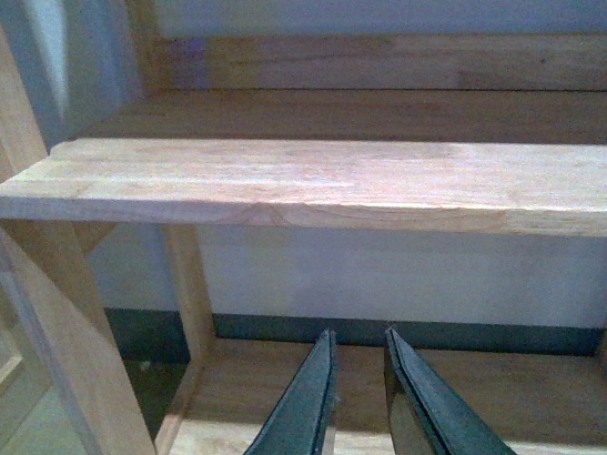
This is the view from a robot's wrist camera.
- How far off is the surface at 370,109 from whoever took this picture?
Options: 43.2 cm | 29.7 cm
- 43.2 cm
- the depth at the shelf board at 332,180?
Options: 57.0 cm | 28.7 cm
- 28.7 cm
- Is the surface at 336,38 in front of the surface at 18,151, as seen from the camera?
Options: Yes | No
- No
